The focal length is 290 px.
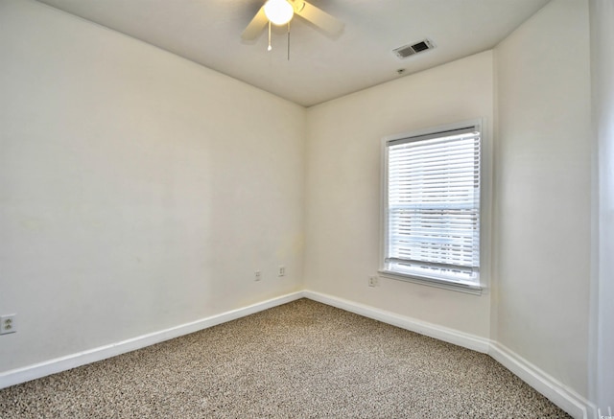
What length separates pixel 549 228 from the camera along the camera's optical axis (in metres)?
1.94

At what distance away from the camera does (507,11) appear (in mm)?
2049

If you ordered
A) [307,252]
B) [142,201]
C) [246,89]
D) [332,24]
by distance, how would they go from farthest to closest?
1. [307,252]
2. [246,89]
3. [142,201]
4. [332,24]

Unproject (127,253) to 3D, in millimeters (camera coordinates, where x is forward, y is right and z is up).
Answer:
(2416, -1516, -372)

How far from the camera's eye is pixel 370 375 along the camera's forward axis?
212 centimetres

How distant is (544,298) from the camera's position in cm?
196

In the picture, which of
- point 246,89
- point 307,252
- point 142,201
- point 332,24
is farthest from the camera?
point 307,252

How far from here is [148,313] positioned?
8.32 ft

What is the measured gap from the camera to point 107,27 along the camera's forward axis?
230cm

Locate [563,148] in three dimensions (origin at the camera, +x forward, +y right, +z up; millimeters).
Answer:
(1852, 1658, 397)

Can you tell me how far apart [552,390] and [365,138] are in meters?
2.67

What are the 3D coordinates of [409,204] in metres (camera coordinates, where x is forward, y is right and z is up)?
(2.98, 1.06, 0.05)

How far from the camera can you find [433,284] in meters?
2.79

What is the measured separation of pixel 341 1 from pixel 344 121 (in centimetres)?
165

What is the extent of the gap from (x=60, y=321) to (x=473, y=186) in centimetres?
347

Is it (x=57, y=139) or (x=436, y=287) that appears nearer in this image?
(x=57, y=139)

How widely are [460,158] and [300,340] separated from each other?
2237 millimetres

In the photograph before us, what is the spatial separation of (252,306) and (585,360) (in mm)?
2818

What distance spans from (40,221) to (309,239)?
2.73 m

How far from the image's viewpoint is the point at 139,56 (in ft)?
8.12

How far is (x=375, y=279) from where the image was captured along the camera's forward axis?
128 inches

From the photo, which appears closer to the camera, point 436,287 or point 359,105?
point 436,287

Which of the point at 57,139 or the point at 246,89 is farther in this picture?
the point at 246,89
